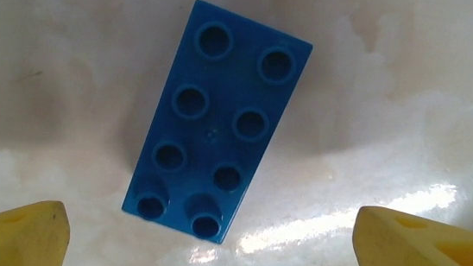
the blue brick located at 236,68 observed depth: 9 centimeters.
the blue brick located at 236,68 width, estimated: 3 centimeters.
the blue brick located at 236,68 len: 6 centimeters.
